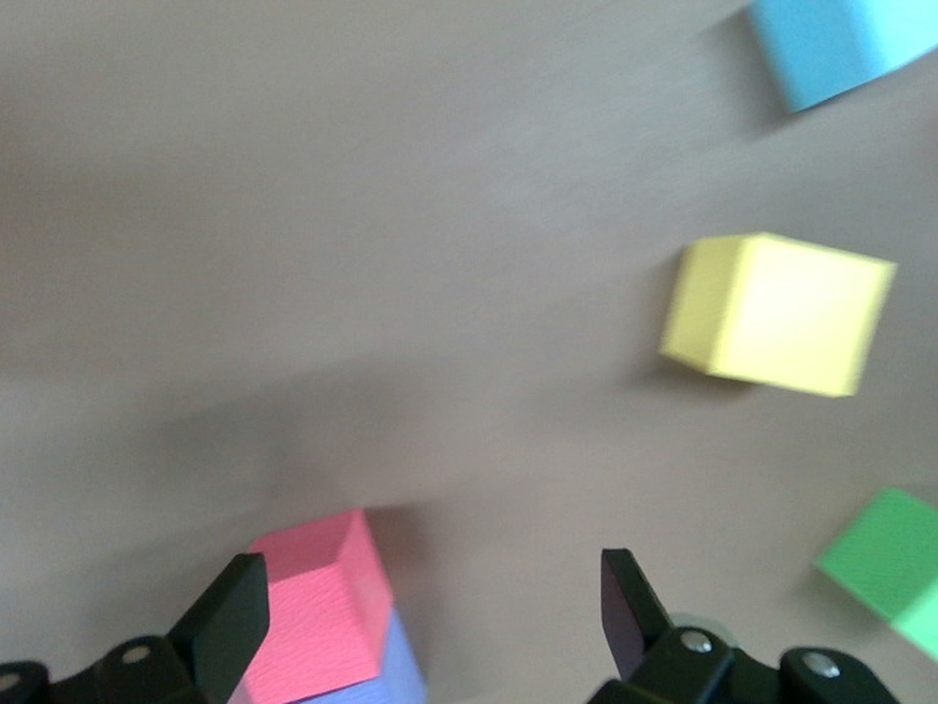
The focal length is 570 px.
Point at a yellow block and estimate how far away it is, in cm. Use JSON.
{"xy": [770, 308], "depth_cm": 24.7}
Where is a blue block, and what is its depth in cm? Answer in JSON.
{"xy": [828, 47], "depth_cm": 25.1}
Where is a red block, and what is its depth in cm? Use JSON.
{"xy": [330, 590], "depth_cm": 25.1}
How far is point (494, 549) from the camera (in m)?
0.317
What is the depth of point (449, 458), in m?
0.307
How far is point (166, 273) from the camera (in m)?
0.285
